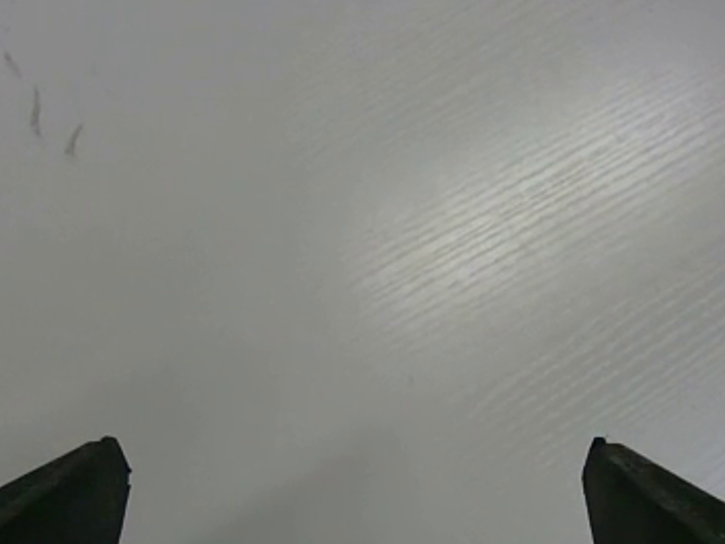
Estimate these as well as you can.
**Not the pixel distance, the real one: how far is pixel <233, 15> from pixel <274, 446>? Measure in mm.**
approximately 170 millimeters

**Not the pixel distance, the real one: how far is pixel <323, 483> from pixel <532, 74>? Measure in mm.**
approximately 185 millimeters

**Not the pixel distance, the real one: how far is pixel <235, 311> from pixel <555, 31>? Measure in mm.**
approximately 171 millimeters

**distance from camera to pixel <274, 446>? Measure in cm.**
approximately 31 centimeters

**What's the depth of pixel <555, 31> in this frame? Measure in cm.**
approximately 33 centimeters

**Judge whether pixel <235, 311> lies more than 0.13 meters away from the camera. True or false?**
true

